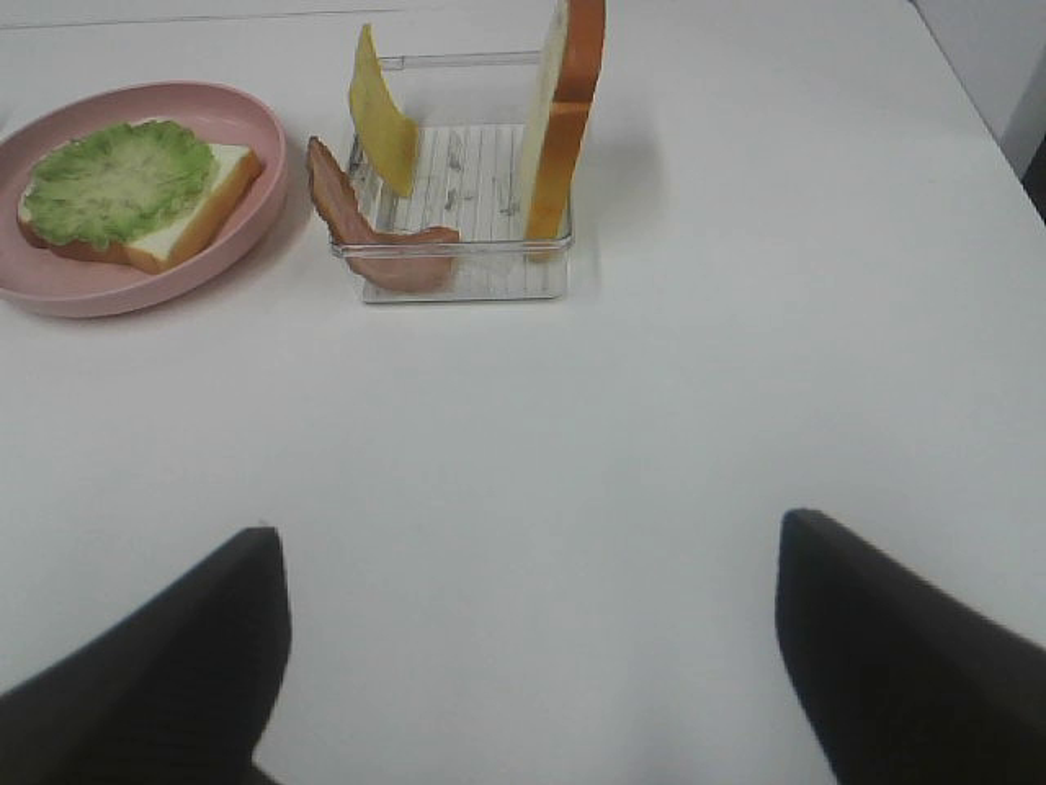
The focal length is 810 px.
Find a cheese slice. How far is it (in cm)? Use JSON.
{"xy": [386, 131], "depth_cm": 53.0}
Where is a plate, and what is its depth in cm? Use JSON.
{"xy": [41, 282], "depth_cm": 49.3}
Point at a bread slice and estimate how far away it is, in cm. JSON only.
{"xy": [157, 252], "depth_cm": 47.9}
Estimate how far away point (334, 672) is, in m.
0.344
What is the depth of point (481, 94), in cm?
57.1
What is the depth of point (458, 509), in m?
0.389
